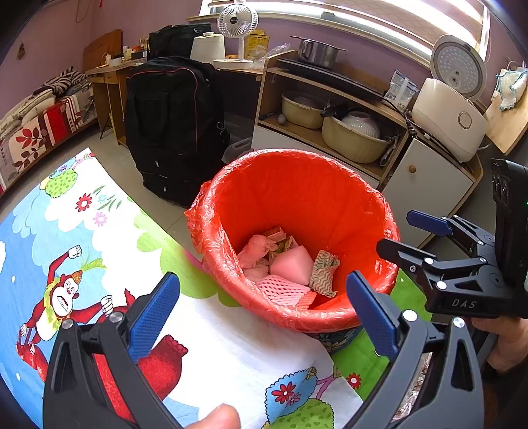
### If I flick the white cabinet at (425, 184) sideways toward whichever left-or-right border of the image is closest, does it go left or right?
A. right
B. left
A

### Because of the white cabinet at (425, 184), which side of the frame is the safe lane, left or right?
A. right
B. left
B

